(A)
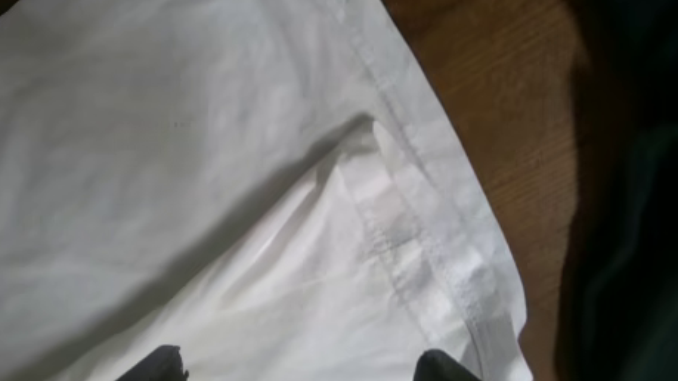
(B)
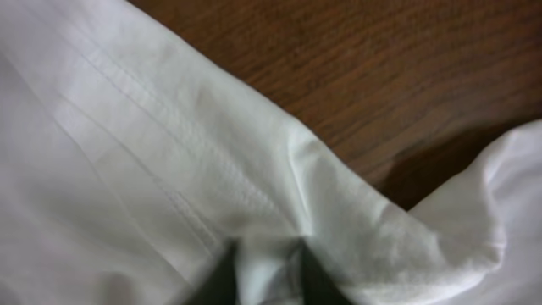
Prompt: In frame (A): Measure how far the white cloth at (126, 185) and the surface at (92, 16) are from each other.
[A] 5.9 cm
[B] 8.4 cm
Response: [B] 8.4 cm

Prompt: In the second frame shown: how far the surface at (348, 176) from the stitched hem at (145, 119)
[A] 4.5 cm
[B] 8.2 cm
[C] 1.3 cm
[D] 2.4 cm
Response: [B] 8.2 cm

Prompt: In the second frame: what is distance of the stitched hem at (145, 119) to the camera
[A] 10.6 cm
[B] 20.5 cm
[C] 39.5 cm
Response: [A] 10.6 cm

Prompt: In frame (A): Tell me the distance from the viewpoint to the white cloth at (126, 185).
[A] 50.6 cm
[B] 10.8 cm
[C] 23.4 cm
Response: [C] 23.4 cm

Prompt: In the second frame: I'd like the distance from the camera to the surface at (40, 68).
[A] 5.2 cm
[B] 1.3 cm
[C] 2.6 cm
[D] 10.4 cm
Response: [D] 10.4 cm

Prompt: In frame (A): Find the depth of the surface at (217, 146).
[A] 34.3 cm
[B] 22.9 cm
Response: [B] 22.9 cm

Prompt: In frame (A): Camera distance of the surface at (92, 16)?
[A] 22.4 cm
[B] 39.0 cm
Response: [A] 22.4 cm

